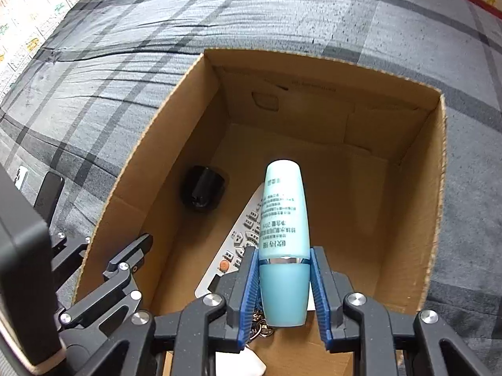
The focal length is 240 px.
| the white charger block seen at (x=237, y=370) distance from viewpoint | 166 mm |
| real distance the cardboard box seen at (x=364, y=133) to the pale teal bottle seen at (x=285, y=244) | 165 mm |
| distant one of the pale teal bottle, the cardboard box | the cardboard box |
| the pale teal bottle width | 24 mm |
